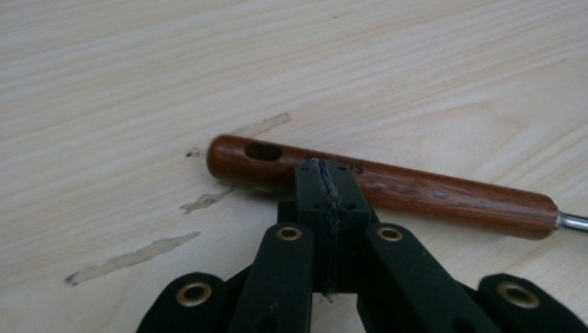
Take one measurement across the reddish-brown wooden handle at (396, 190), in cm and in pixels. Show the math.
Actual span ~ 1.4 cm
Opposite edges: (393, 210), (401, 168)
Span in pixels = sqrt((401 - 393)**2 + (210 - 168)**2) = 43 px
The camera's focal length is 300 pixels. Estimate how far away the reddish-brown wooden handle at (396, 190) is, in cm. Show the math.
Distance = focal length * actual span / span in pixels = 300 * 1.4 / 43 = 9.8 cm
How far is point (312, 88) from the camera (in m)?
0.15
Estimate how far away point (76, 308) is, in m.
0.11
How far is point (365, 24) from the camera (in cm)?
17.9
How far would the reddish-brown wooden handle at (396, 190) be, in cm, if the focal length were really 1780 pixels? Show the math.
Distance = focal length * actual span / span in pixels = 1780 * 1.4 / 43 = 58.0 cm
